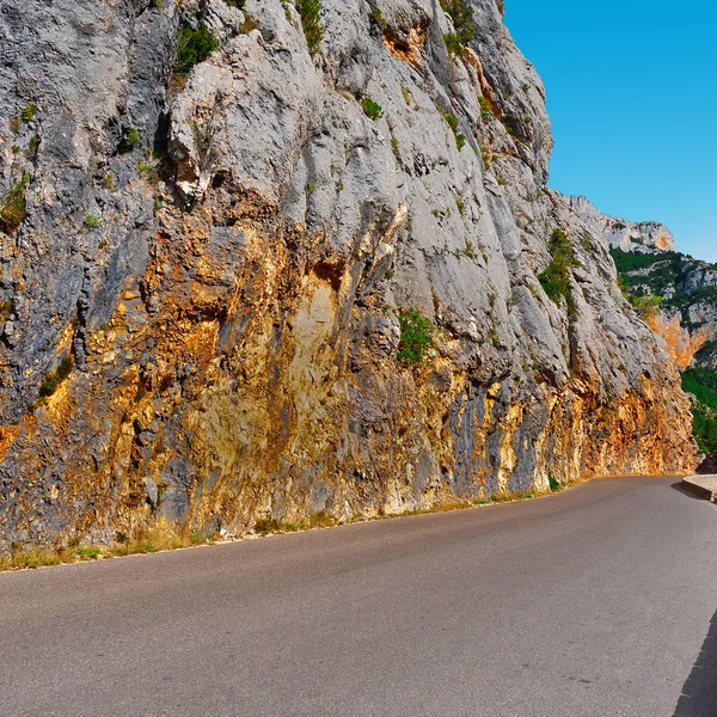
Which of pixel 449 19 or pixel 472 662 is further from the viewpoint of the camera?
pixel 449 19

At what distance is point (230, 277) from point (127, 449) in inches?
137

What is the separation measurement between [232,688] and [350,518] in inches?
350

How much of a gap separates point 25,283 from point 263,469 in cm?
530

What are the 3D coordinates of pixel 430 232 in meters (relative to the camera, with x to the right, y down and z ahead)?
(2.35, -4.11, 18.39)

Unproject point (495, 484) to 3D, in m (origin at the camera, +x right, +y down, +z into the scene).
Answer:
(4.85, 4.47, 20.02)

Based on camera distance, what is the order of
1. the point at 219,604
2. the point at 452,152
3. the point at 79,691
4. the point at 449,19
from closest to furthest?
the point at 79,691 < the point at 219,604 < the point at 452,152 < the point at 449,19

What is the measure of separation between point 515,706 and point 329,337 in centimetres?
988

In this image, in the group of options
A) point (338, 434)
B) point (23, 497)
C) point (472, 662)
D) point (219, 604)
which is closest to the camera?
point (472, 662)

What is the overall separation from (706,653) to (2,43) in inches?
462

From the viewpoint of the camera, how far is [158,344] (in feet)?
31.4

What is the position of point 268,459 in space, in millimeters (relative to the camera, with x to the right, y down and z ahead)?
(-1797, 2011, 11242)

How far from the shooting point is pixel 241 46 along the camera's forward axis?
11.3m

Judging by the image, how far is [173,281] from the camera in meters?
9.70

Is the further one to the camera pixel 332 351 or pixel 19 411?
pixel 332 351

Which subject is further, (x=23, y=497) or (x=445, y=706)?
(x=23, y=497)

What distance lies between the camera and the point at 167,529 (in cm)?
917

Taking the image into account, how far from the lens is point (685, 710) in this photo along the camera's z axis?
4121mm

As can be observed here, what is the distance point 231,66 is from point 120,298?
17.6ft

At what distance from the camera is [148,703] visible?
3.67 m

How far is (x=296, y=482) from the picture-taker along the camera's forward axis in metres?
11.7

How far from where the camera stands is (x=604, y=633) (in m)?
5.63

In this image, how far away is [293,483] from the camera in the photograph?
11.6m
